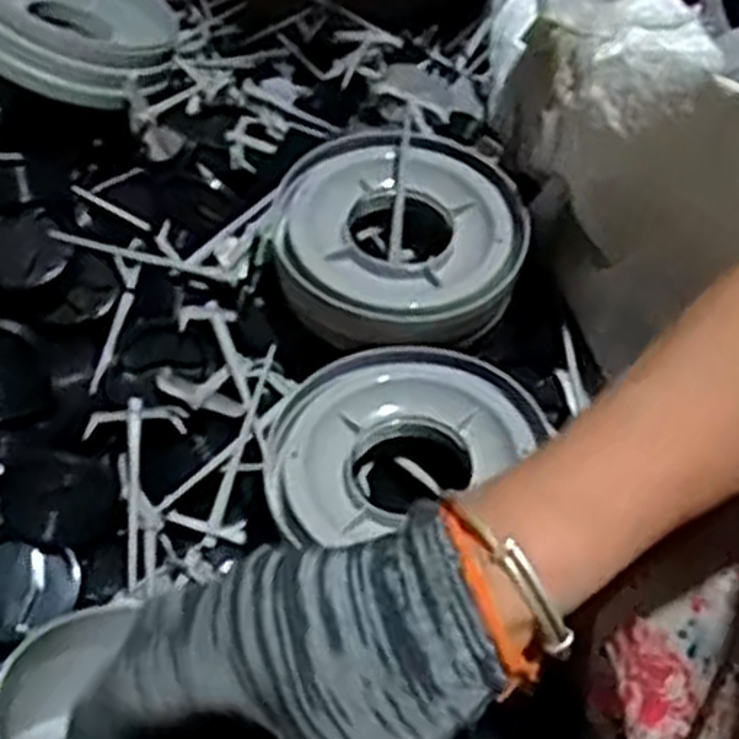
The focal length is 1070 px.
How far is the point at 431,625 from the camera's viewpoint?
0.310 meters

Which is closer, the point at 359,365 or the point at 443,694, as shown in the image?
the point at 443,694

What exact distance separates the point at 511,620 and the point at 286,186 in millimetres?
451

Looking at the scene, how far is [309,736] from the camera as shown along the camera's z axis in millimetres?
314

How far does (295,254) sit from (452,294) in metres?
0.101

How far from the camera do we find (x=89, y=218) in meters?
0.794

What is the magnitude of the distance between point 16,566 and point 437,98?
501 mm

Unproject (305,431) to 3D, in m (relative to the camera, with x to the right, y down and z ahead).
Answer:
(-0.037, 0.036, 0.617)

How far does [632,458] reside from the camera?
31.7cm

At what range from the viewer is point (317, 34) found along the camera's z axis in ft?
3.268

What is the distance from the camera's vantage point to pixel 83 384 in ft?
2.317

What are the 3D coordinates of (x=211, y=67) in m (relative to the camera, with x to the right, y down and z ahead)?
(-0.142, -0.271, 0.960)

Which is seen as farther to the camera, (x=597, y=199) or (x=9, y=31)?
(x=9, y=31)

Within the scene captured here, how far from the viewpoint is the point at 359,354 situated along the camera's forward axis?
0.655 meters

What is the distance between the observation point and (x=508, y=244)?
2.296ft

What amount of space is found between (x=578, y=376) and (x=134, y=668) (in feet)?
1.488

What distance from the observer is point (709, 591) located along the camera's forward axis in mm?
445

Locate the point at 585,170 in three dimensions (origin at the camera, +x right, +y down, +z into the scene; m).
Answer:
(0.128, -0.118, 0.630)

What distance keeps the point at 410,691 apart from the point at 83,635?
0.141m

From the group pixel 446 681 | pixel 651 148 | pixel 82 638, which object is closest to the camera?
pixel 446 681

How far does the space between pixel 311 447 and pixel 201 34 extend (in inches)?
20.98

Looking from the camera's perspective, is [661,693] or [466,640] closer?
[466,640]

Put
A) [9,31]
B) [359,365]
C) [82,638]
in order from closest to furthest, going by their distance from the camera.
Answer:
1. [82,638]
2. [359,365]
3. [9,31]
